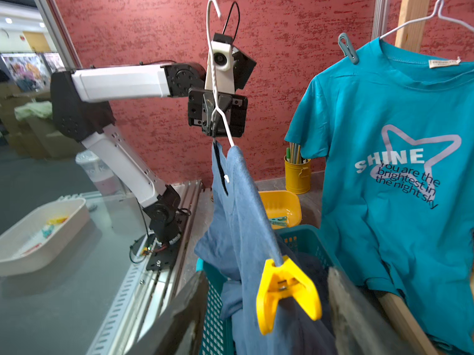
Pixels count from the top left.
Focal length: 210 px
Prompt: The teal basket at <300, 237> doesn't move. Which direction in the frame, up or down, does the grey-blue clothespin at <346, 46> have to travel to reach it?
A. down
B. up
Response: A. down

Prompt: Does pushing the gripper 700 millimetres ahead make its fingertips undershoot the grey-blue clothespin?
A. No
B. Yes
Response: A. No

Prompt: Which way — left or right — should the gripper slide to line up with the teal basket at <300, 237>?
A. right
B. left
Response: A. right

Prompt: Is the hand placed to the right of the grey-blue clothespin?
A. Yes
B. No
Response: B. No

